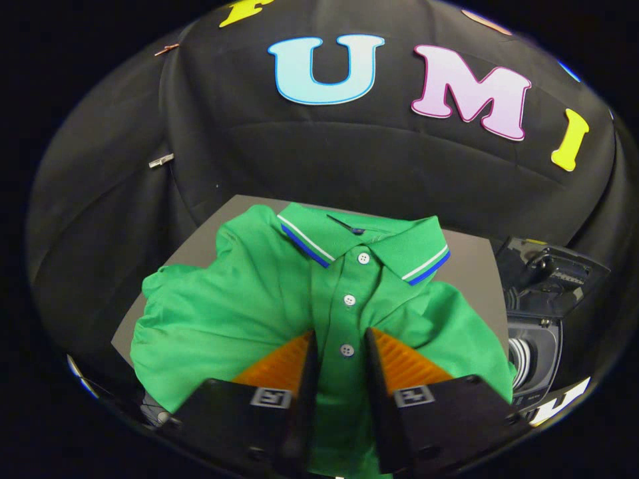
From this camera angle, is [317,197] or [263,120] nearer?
[263,120]

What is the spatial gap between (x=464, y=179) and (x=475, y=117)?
0.247m

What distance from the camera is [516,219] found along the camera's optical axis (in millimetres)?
559

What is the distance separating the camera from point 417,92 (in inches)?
15.64

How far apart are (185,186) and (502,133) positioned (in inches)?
47.59

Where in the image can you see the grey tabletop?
(475, 266)

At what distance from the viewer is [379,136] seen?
1.772 ft

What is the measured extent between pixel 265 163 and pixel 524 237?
111.1 cm

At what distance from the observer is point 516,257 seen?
67.3 centimetres

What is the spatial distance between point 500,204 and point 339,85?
0.701 meters

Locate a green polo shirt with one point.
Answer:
(245, 299)

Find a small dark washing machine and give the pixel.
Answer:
(535, 359)

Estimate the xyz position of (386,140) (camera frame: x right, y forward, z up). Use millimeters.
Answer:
(186, 542, 334)

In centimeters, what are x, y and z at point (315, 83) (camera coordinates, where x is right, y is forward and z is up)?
(-3.2, 45.0, 51.1)

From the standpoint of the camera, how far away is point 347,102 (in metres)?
0.481

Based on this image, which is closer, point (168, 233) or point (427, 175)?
point (427, 175)

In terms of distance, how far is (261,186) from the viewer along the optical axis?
783 mm

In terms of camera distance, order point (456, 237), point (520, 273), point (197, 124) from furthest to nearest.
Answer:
1. point (520, 273)
2. point (197, 124)
3. point (456, 237)

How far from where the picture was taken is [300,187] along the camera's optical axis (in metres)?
0.745

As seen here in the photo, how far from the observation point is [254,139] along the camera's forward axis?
2.080 ft
